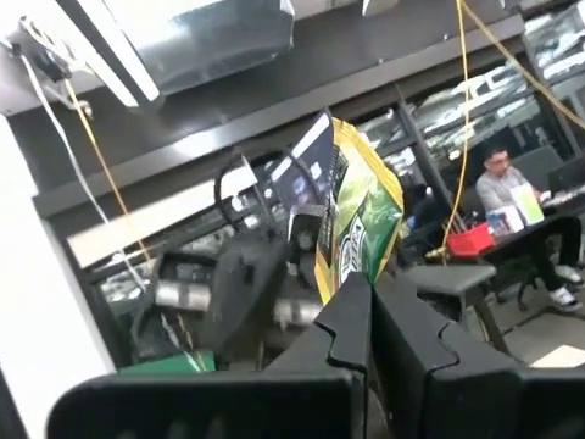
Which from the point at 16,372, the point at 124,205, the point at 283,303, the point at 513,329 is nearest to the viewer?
the point at 283,303

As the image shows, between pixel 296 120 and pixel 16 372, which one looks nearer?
pixel 16 372

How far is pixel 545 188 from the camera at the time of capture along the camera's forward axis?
3.025 m

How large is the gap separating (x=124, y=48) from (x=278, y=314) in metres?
2.089

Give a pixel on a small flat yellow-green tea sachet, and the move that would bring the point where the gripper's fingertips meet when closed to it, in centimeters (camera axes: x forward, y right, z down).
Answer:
(357, 220), offset (0.8, -0.3, -1.8)

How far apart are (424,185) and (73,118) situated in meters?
3.158

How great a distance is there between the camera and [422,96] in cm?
381.5

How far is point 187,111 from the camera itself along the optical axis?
3.578 metres

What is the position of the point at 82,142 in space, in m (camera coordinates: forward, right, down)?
(3.558, -1.771, -0.657)

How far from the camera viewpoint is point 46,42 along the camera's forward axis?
2.945 m

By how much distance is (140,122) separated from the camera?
356.3 cm

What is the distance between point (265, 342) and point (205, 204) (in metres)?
3.503

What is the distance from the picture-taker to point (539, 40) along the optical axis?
391.5 centimetres

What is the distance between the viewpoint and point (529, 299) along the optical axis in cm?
357.5

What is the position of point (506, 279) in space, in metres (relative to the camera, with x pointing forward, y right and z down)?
(3.429, 1.944, 0.549)

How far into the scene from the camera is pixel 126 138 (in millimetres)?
3553

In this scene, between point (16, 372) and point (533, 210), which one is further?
point (16, 372)

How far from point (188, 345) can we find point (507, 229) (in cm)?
272.1
